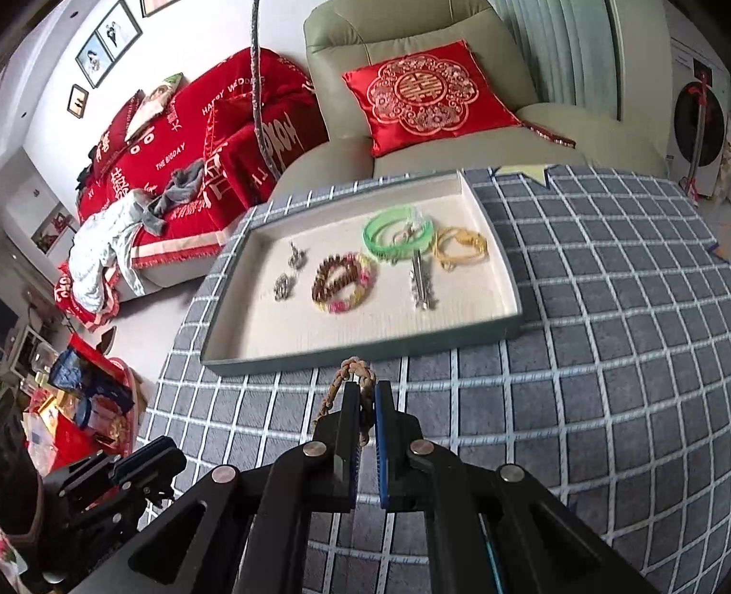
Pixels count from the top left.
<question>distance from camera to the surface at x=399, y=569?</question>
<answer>It's about 5.1in away.</answer>
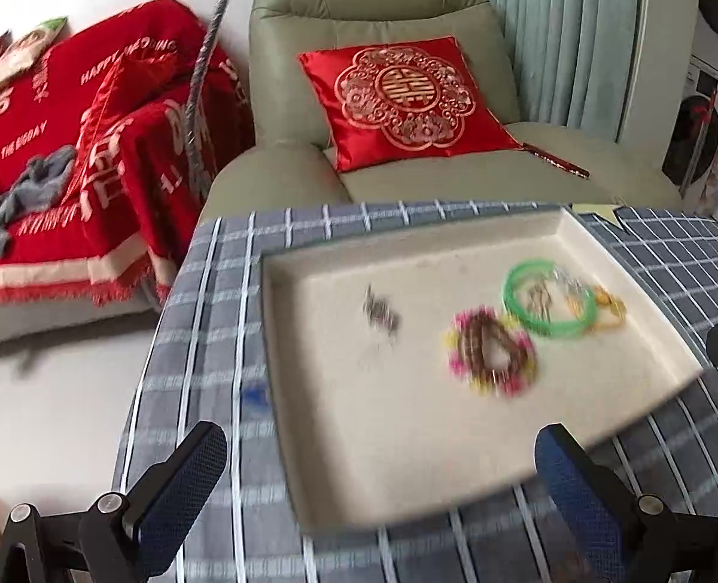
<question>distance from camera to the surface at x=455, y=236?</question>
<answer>It's about 12.4in away.</answer>
